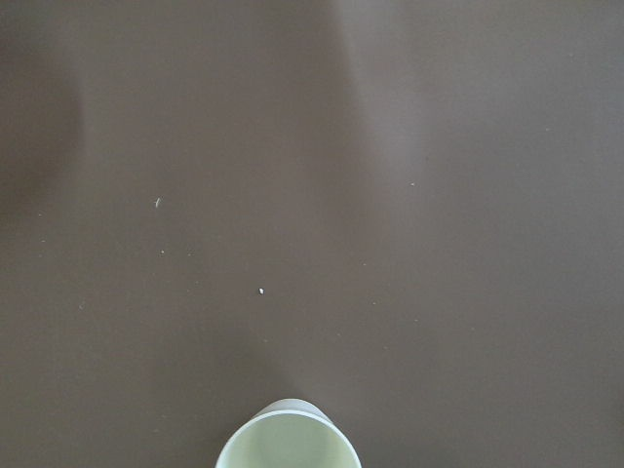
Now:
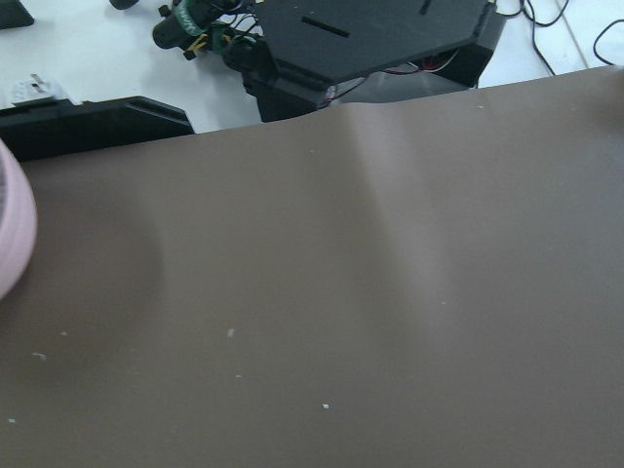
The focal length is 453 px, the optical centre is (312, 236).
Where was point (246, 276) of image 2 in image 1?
[179, 137]
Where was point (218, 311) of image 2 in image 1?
[144, 176]
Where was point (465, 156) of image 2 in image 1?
[459, 13]
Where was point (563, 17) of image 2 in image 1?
out of view
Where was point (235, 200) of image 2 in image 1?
[172, 45]
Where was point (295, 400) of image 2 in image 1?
[228, 282]
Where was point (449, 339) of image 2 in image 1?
[414, 226]
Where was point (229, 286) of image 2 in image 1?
[158, 147]
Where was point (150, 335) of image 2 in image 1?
[61, 199]
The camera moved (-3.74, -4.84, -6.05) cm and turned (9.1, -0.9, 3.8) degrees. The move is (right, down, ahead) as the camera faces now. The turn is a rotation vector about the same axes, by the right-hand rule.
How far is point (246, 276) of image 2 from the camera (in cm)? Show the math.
Match in image 1: (179, 137)
Lens distortion: small
Corrected for the turn = (179, 137) rotated by (-9.1, 0.9, -3.8) degrees = (186, 219)
Disparity in x = 186 - 246 = -60 px
Pixels from centre = 186 - 312 = -126 px
Depth = (focal length * move right - pixels from centre * move ahead) / disparity = (453 * (-3.74) - (-126) * (-6.05)) / (-60) = (-1694.22 - 762.3) / (-60) = -2456.52 / (-60) = 40.9 cm
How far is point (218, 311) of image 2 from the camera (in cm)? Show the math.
Match in image 1: (144, 176)
Lens distortion: small
Corrected for the turn = (144, 176) rotated by (-9.1, 0.9, -3.8) degrees = (152, 259)
Disparity in x = 152 - 218 = -66 px
Pixels from centre = 152 - 312 = -160 px
Depth = (focal length * move right - pixels from centre * move ahead) / disparity = (453 * (-3.74) - (-160) * (-6.05)) / (-66) = (-1694.22 - 968) / (-66) = -2662.22 / (-66) = 40.3 cm
